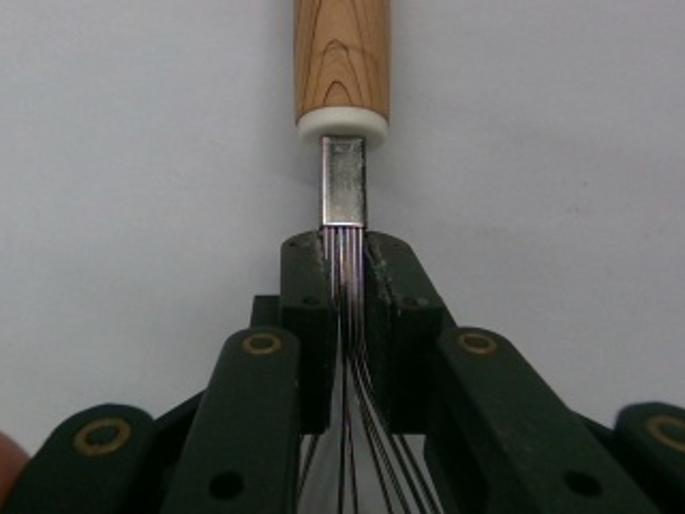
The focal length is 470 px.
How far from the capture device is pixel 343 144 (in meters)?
0.093

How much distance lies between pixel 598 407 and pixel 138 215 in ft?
0.406

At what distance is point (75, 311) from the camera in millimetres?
116

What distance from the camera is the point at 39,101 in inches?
4.82

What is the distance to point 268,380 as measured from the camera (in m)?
0.064

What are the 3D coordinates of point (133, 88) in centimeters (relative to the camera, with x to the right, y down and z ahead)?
(-5.7, -4.6, 12.3)

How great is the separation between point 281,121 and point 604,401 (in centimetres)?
10.6

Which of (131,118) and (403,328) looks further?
(131,118)

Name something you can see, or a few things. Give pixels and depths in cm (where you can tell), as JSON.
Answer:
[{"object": "wires", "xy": [347, 311]}, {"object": "handle", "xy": [341, 58], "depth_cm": 9.0}]

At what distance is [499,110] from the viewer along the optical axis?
0.123 meters

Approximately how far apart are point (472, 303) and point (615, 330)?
0.035 meters

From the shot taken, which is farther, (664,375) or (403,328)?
(664,375)

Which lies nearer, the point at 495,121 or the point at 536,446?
the point at 536,446

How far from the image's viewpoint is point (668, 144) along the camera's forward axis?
12.2 cm

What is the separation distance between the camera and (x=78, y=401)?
113mm

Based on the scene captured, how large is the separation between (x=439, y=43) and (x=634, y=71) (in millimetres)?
50

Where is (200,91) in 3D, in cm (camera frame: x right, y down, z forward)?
(-3.8, -4.5, 12.3)

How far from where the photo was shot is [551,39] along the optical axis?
0.410 ft
